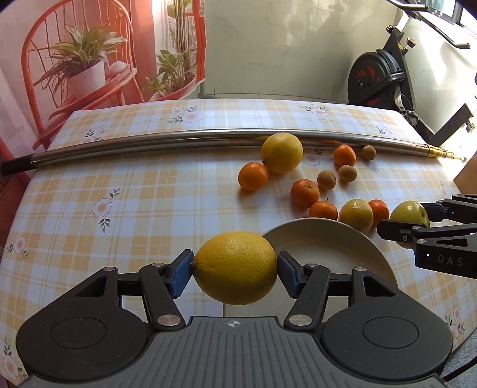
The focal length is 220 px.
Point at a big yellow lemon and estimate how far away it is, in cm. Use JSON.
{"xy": [235, 267], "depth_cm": 12.8}
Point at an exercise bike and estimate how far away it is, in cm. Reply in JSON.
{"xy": [379, 80], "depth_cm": 90.5}
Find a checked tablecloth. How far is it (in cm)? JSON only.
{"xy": [119, 203], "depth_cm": 27.6}
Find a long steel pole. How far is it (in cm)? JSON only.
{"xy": [185, 140], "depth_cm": 32.3}
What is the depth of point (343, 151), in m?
0.315
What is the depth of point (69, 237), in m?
0.239
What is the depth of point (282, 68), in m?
1.245
